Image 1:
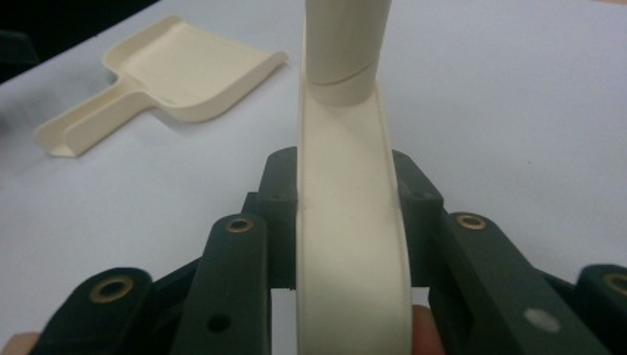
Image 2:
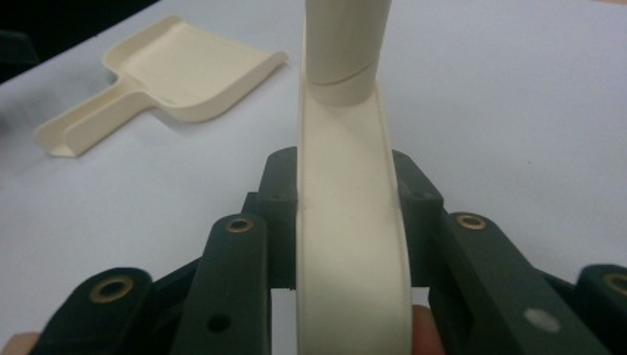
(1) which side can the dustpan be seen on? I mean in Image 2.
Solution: Left.
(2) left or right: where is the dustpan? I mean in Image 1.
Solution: Left.
